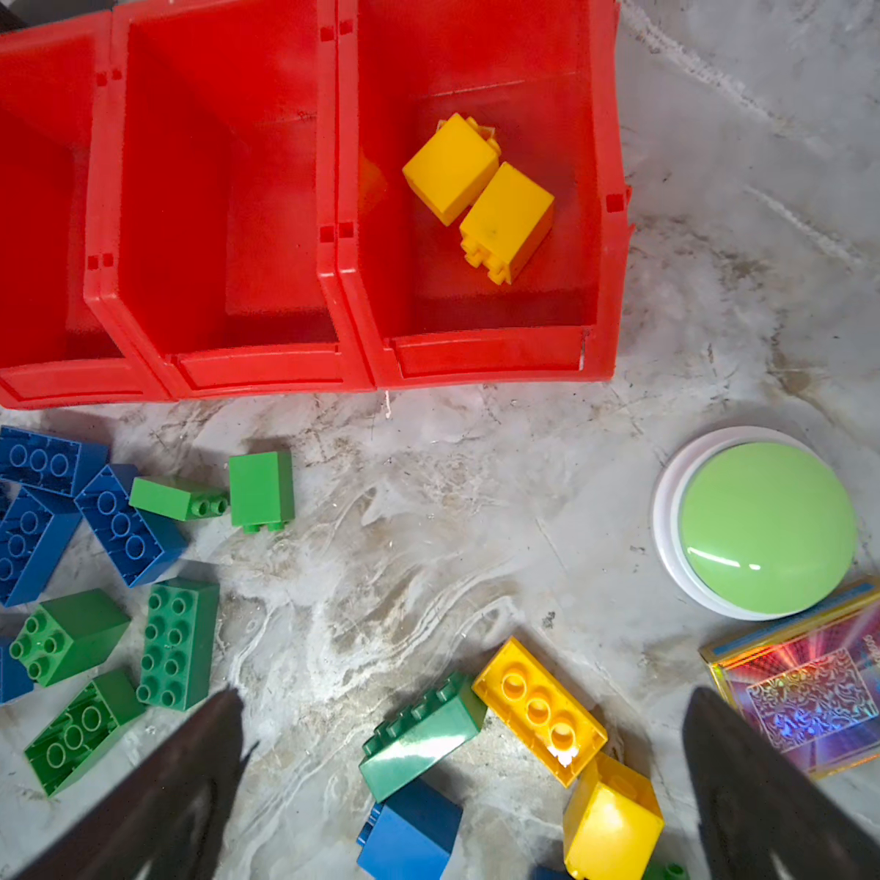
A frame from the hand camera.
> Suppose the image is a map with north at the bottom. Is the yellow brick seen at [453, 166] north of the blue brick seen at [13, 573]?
no
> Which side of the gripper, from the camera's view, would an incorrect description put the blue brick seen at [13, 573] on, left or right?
right
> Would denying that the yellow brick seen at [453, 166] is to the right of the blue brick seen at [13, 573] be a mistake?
yes
